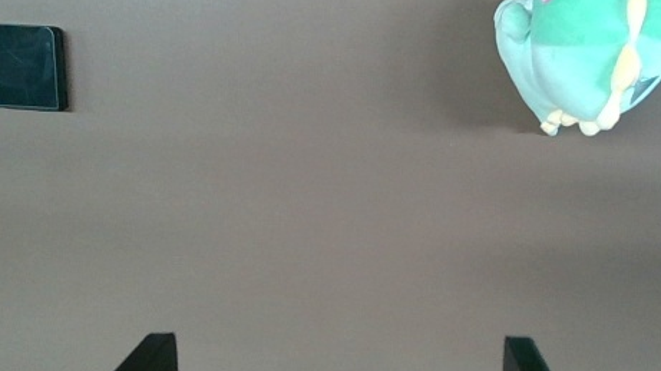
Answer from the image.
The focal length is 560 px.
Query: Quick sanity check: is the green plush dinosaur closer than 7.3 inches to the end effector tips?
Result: No.
